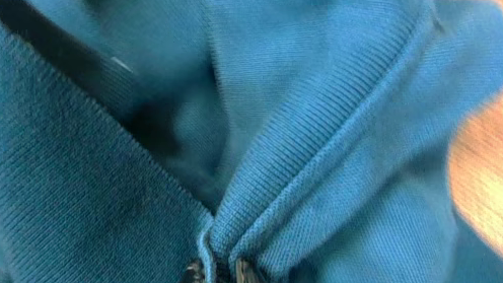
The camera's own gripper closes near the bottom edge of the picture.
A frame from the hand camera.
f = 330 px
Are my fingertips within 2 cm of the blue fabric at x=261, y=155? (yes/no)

no

